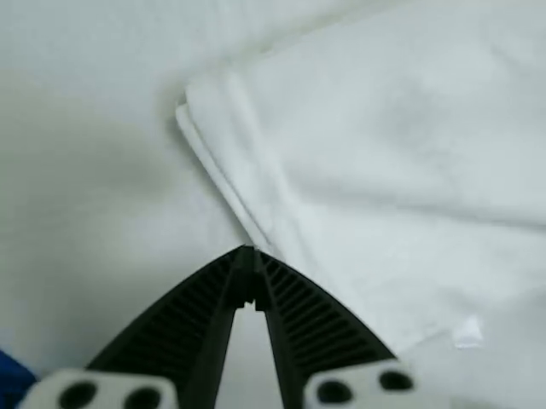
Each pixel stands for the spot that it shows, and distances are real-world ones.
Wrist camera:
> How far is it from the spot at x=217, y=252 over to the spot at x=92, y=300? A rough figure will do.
Around 7 centimeters.
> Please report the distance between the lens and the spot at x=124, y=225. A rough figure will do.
Estimated at 17 centimeters.
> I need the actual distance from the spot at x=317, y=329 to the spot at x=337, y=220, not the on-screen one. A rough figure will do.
The distance is about 9 centimeters.
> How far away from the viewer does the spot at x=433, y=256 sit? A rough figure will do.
18 centimeters from the camera.
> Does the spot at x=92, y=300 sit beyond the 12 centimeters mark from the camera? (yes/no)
yes
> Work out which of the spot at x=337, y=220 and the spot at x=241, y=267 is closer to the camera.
Closer: the spot at x=241, y=267
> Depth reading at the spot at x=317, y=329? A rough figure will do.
Looks like 9 centimeters.
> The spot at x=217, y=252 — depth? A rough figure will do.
The depth is 18 centimeters.
